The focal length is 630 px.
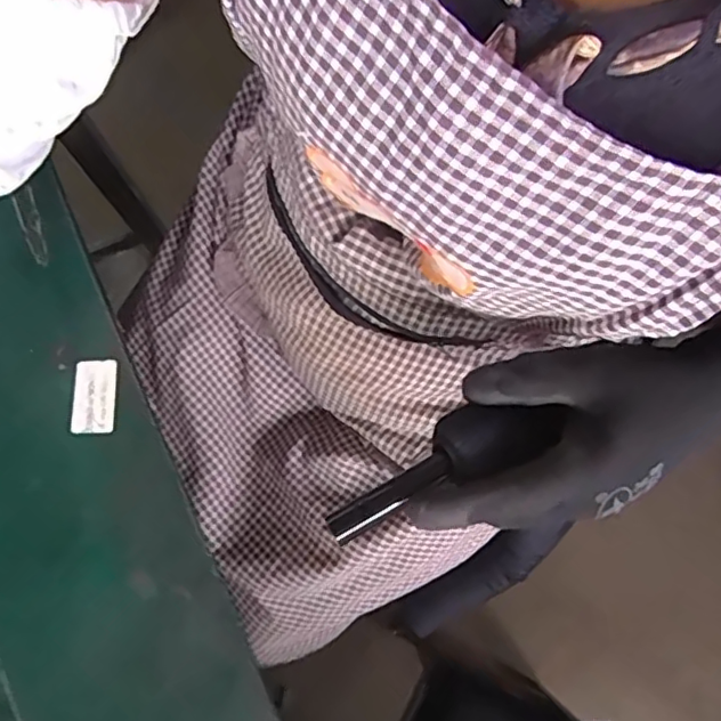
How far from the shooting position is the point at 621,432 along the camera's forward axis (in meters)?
0.277

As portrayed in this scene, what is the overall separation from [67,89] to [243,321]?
0.260m

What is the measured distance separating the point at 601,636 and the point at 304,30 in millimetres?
1063

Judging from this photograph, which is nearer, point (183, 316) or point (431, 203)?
point (431, 203)

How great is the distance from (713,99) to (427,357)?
0.249 metres

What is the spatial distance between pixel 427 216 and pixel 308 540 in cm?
34.3

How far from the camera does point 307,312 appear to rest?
43.7cm

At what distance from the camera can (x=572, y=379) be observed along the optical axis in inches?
11.20

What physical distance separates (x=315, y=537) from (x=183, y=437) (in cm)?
14.3

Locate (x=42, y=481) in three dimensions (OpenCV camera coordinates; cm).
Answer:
(-18.7, 7.2, 37.3)

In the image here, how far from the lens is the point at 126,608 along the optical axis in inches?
13.94

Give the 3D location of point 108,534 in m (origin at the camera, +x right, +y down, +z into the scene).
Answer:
(-0.145, 0.100, 0.364)

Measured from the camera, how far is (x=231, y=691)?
34.3cm

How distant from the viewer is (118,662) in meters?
0.347

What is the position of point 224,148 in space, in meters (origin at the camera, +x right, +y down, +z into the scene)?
(-0.114, -0.176, 0.527)

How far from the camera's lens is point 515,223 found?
9.32 inches

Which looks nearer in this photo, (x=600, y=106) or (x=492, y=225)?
(x=600, y=106)

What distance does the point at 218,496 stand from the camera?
1.789ft

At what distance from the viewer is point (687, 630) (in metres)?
1.027

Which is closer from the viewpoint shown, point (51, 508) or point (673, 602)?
point (51, 508)

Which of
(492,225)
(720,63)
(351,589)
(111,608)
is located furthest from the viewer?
(351,589)

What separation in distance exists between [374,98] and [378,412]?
277 mm

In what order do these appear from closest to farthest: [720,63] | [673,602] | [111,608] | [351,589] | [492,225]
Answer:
[720,63] < [492,225] < [111,608] < [351,589] < [673,602]
